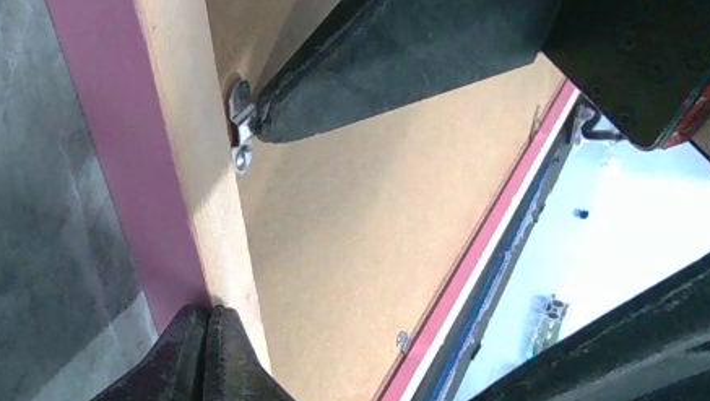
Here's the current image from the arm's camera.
Input: Let me know the depth of pixel 306,96. Use inches. A rough figure will do. Tell me briefly.
Output: Roughly 6 inches from the viewpoint.
Input: Depth estimate for pixel 561,206, please. Use inches. A rough figure will do. Tell me briefly.
Output: Depth: 31 inches.
Input: In the actual world, pixel 158,39 is how far from pixel 649,67 in inches? A rough figure will do. Tell me briefly.
Output: About 4 inches.
Input: For pixel 54,364 and pixel 311,242, which is farther from the camera? Tell me briefly.
Output: Pixel 311,242, it's more distant.
Input: Any idea how far pixel 507,194 is from pixel 306,96 in inches? A rough figure will do. Tell me briefly.
Output: They're about 11 inches apart.
